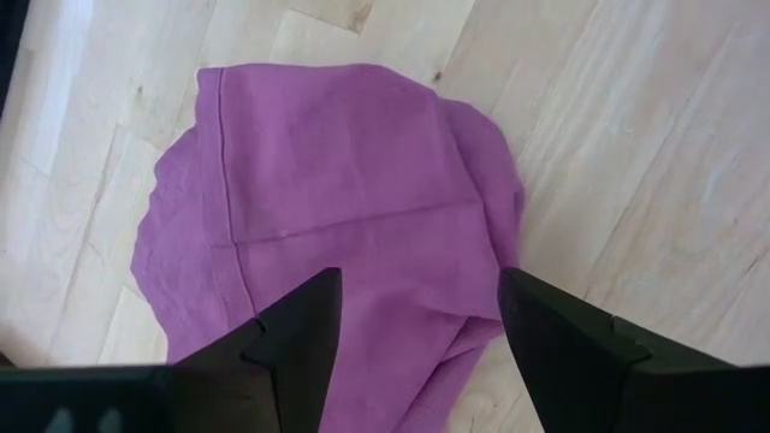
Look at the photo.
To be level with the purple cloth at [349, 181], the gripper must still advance 0.06 meters.
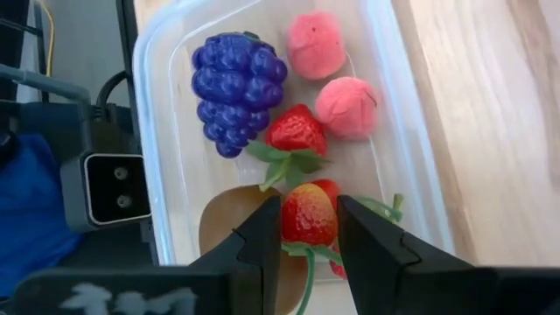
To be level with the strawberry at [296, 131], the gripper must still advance 0.04 meters.
